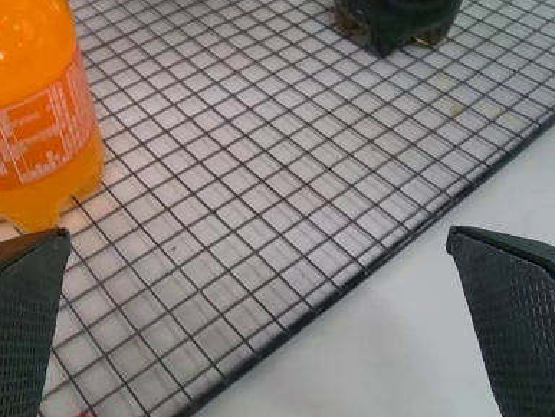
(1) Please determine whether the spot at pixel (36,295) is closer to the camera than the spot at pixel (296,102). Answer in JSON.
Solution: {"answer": true}
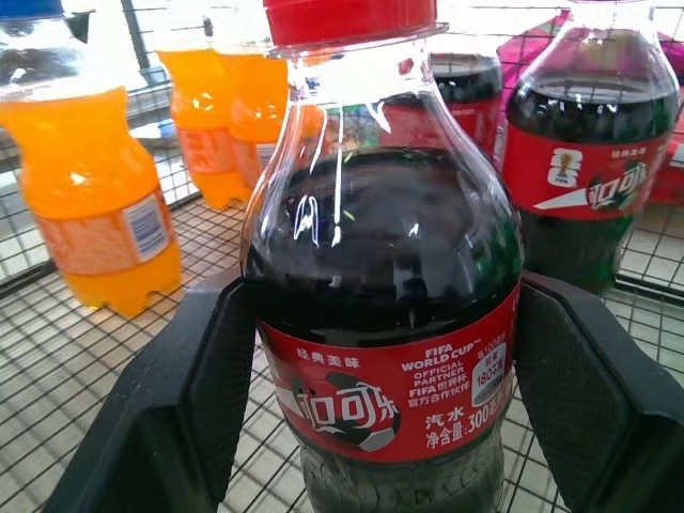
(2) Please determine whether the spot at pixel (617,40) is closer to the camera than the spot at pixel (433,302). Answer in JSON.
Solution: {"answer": false}
